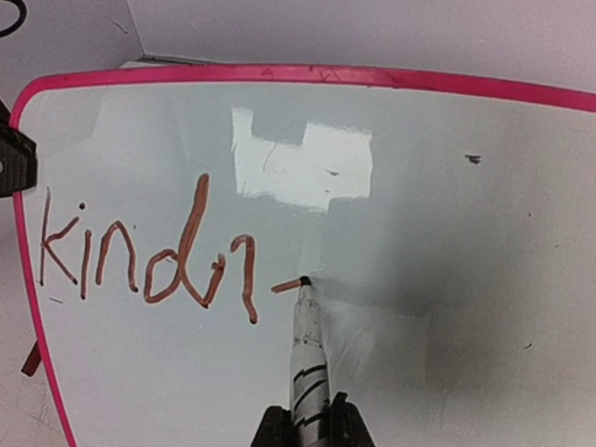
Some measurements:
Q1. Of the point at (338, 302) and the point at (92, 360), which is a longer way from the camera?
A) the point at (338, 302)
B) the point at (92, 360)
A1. B

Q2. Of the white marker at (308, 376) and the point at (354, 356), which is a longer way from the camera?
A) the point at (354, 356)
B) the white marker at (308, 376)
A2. A

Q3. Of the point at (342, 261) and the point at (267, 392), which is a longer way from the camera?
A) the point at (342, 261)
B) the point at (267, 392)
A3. B

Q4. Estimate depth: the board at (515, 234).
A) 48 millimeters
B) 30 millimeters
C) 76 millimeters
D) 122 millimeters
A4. D

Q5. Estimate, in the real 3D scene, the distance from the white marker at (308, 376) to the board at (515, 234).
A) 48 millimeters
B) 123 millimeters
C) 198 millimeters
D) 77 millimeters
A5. D

